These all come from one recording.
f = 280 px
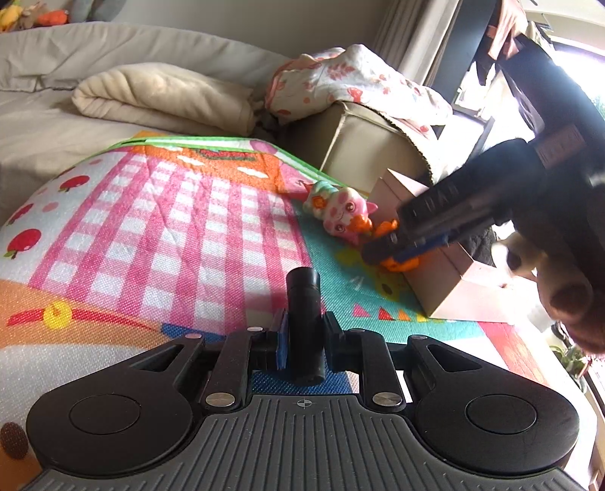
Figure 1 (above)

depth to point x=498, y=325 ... 277 mm.
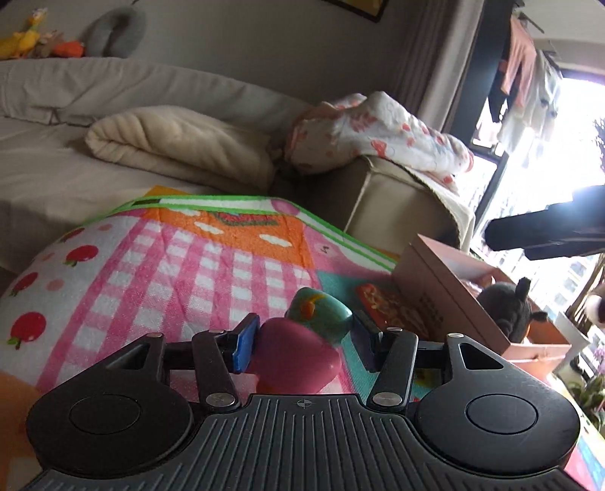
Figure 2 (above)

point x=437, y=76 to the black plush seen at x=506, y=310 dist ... 771 mm.
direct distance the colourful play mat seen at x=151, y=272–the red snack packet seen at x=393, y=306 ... 226 mm.
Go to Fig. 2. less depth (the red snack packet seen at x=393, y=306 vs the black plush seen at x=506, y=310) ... The black plush.
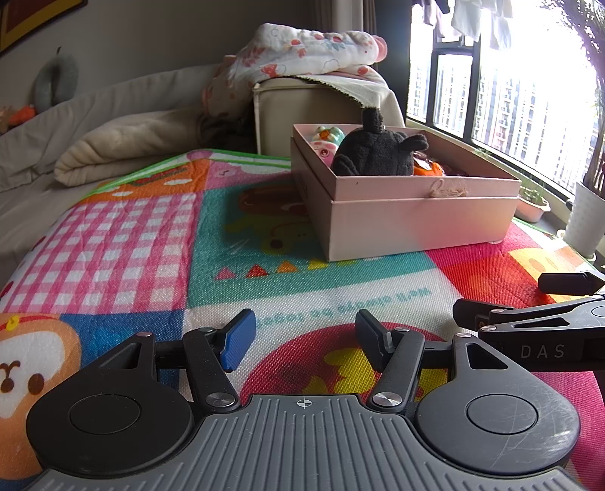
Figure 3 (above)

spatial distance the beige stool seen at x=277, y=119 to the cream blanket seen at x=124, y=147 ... 394 mm.
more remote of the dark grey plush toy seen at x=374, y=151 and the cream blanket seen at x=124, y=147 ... The cream blanket.
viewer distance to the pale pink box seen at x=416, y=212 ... 203 mm.
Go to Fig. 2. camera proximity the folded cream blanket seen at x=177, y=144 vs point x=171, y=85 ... The folded cream blanket seen at x=177, y=144.
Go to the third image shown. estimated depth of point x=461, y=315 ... 152 mm.
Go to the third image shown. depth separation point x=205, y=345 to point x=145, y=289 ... 99 mm.
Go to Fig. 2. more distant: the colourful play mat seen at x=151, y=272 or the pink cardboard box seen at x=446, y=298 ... The pink cardboard box.
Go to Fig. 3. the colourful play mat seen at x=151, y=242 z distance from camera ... 236 mm.
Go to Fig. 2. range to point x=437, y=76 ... 668 mm.
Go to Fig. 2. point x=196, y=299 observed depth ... 192 mm.
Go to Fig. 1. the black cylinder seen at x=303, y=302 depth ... 141 mm.
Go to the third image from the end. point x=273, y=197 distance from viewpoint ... 307 mm.
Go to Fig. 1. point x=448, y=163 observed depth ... 483 mm.
